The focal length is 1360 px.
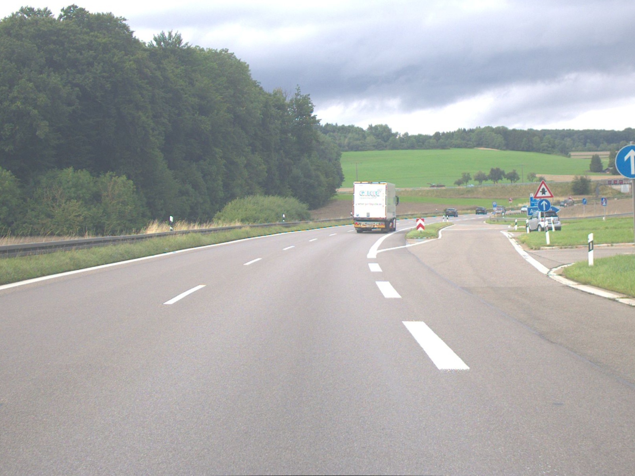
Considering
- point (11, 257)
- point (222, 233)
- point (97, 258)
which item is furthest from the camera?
point (222, 233)

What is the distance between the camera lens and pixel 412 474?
26.2ft

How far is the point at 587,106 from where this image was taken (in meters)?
30.0

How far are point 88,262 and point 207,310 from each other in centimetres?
1602

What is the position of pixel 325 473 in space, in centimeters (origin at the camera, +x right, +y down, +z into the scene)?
(5, 137, 794)

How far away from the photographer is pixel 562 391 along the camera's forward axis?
11.8 meters

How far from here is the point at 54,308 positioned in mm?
21185

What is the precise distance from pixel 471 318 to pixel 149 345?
19.7 feet

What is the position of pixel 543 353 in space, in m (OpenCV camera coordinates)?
(2.46, 1.25, 14.81)

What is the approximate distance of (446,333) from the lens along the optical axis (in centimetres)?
1722

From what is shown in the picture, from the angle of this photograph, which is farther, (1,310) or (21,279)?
(21,279)

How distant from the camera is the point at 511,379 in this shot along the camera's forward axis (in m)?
12.6

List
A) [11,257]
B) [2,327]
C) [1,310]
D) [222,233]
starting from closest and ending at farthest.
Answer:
[2,327], [1,310], [11,257], [222,233]

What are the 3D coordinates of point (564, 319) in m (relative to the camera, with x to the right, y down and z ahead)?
(3.55, 1.17, 19.54)

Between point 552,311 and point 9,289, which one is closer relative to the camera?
point 552,311

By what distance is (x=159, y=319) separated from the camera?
62.2ft

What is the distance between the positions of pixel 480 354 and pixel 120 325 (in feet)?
17.6

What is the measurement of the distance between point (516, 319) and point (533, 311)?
1.93 m

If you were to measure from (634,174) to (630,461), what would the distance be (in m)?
21.9

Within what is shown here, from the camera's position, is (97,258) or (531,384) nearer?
(531,384)

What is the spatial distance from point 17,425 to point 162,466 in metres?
1.99

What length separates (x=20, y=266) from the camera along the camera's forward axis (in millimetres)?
29195

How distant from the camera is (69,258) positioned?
34450mm
